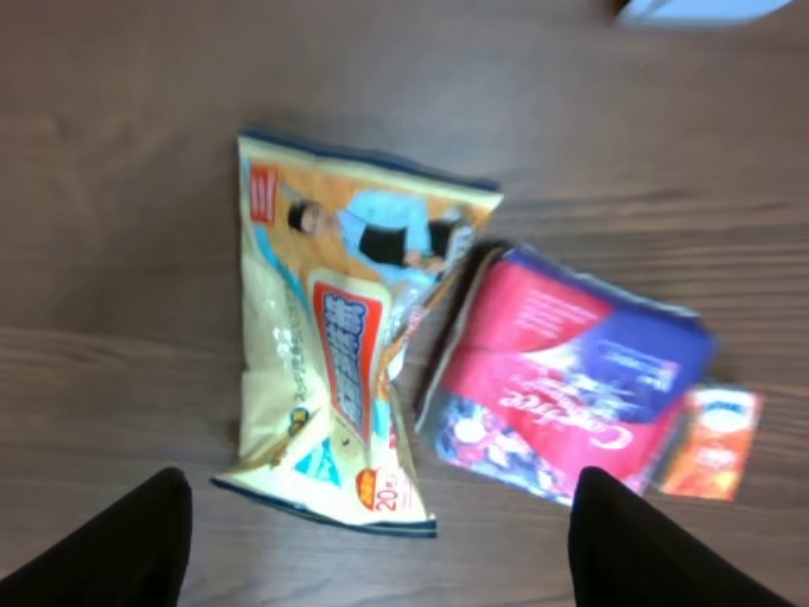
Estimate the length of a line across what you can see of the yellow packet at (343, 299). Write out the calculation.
Actual span: about 22.0 cm
Edge pixels: (301, 515), (373, 154)
Span in pixels = sqrt((373 - 301)^2 + (515 - 154)^2) = 368 px
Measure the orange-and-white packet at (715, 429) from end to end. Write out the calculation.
Actual span: about 7.5 cm
Edge pixels: (696, 496), (729, 386)
Span in pixels = sqrt((729 - 696)^2 + (496 - 386)^2) = 115 px
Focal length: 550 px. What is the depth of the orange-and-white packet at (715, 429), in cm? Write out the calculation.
Depth = focal length * actual span / span in pixels = 550 * 7.5 / 115 = 35.9 cm
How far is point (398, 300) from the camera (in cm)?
29.4
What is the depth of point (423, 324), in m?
0.344
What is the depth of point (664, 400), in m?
0.303
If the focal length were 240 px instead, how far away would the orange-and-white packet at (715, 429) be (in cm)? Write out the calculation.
Depth = focal length * actual span / span in pixels = 240 * 7.5 / 115 = 15.7 cm
